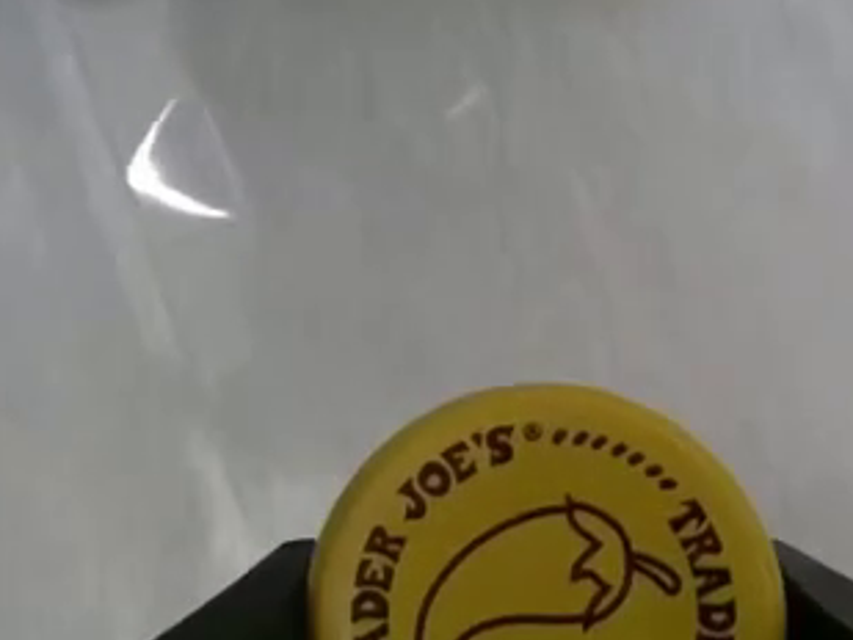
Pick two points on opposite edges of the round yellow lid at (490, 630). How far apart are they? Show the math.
Real size ≈ 4.5 cm
Opposite edges: (313, 630), (785, 630)
Apparent size = 785 - 313 = 472 px
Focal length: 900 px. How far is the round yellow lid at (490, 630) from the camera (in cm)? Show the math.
Depth = focal length × real size / apparent size = 900 × 4.5 / 472 = 8.6 cm
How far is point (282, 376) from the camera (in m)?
0.239
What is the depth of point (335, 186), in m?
0.252
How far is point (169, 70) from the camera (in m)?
0.265
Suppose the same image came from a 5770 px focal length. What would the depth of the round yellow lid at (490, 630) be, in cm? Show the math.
Depth = focal length × real size / apparent size = 5770 × 4.5 / 472 = 55.0 cm
